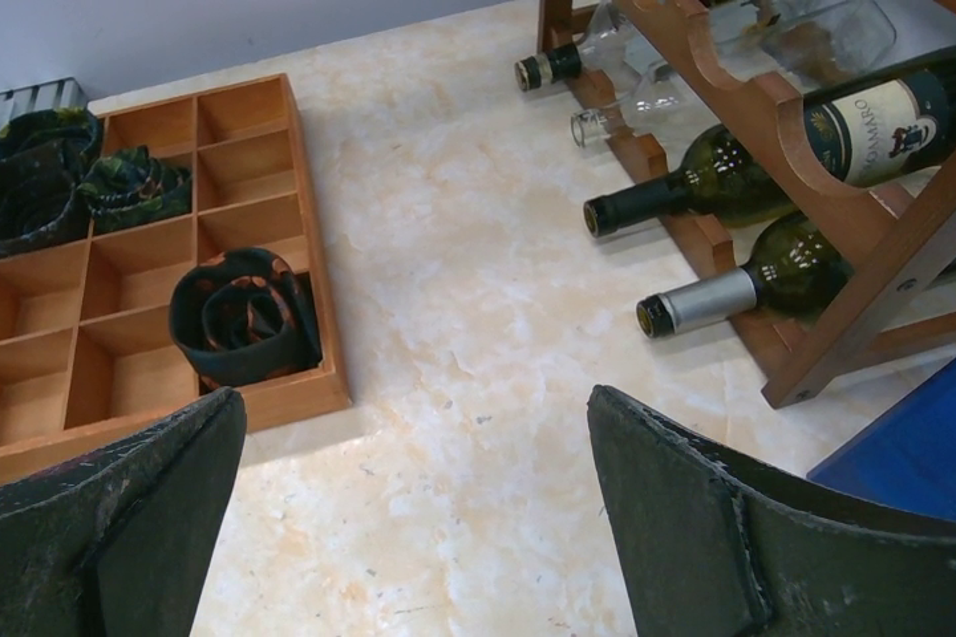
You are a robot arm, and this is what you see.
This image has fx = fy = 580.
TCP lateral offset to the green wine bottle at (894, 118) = 32 cm to the right
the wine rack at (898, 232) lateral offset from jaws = 20 cm to the right
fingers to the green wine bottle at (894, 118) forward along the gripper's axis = 27 cm
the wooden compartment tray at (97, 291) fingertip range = 38 cm
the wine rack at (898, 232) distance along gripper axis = 10 cm
